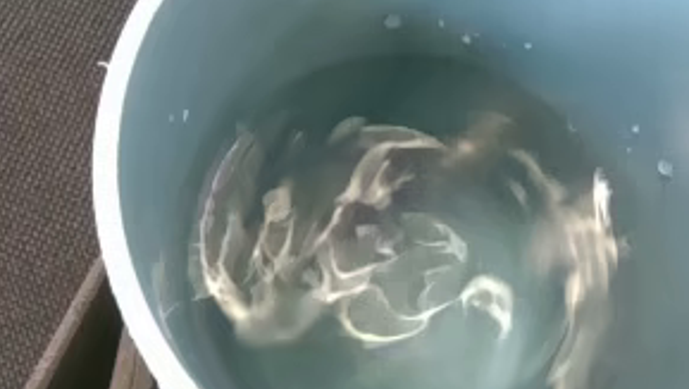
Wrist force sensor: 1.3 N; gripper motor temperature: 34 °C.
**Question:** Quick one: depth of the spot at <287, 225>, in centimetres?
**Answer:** 13.6 cm.

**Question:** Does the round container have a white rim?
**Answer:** Yes, it does.

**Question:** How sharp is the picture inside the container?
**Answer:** It is blurry and smeared, with bright pale streaks that have no clear edges.

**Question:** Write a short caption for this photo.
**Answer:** A look down into a blue-green container with pale, swirling shapes inside, beside a brown textured surface.

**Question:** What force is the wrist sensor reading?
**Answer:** The wrist force sensor reads 1.3 N.

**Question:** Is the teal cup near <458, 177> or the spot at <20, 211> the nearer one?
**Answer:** The teal cup near <458, 177>.

